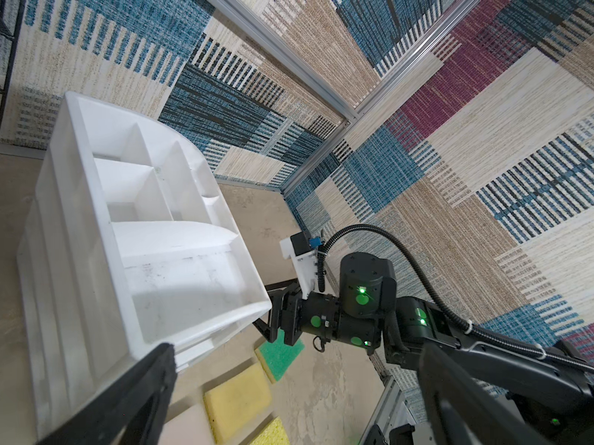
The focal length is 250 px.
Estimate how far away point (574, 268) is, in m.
0.586
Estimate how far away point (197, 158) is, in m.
0.346
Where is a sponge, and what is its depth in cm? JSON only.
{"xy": [238, 399], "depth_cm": 41.9}
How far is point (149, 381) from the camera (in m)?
0.078
